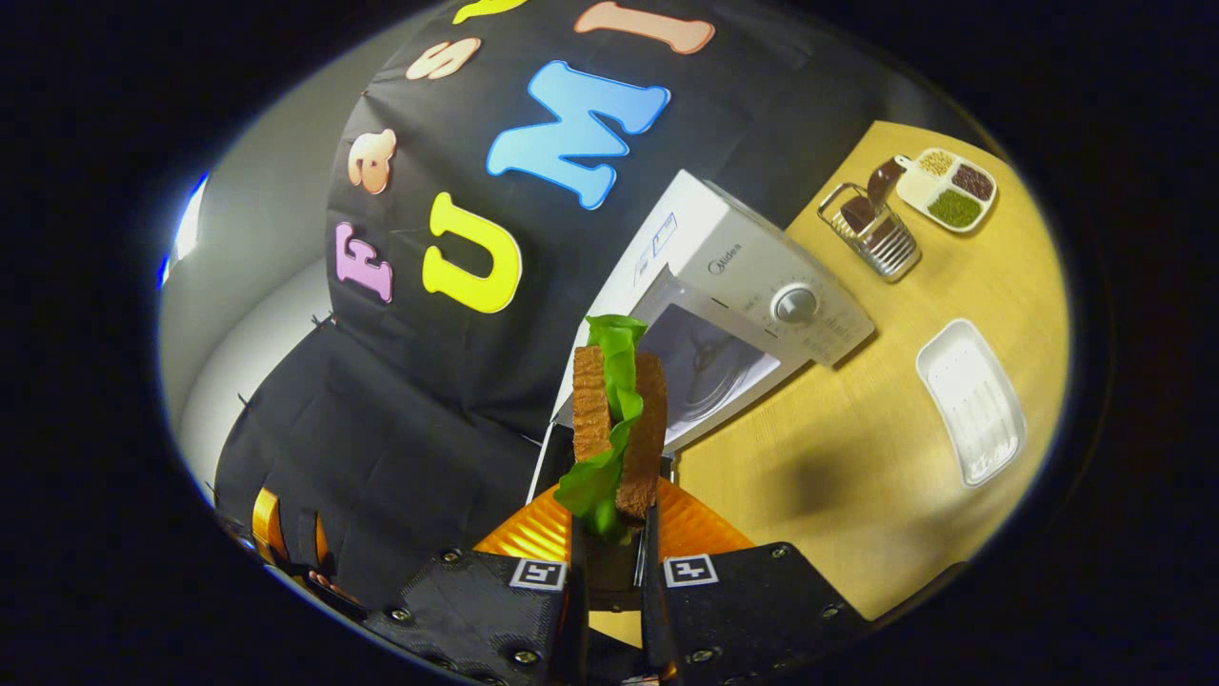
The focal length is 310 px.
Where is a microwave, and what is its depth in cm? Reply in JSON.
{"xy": [747, 308], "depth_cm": 25.3}
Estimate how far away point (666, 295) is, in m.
0.286
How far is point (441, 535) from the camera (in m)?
0.902
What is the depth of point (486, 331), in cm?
78.9
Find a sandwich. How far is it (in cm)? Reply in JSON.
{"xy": [620, 403], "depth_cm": 11.9}
